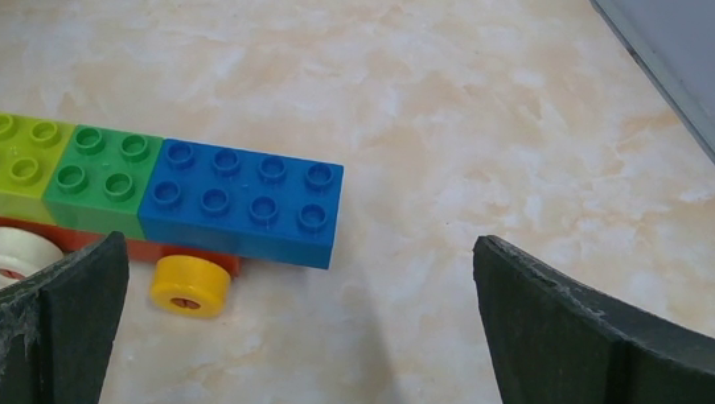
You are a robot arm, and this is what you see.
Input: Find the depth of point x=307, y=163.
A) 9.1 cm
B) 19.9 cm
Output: B) 19.9 cm
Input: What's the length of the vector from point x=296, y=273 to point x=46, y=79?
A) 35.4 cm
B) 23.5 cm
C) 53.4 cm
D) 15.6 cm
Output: D) 15.6 cm
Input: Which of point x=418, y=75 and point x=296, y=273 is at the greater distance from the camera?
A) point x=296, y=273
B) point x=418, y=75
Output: B) point x=418, y=75
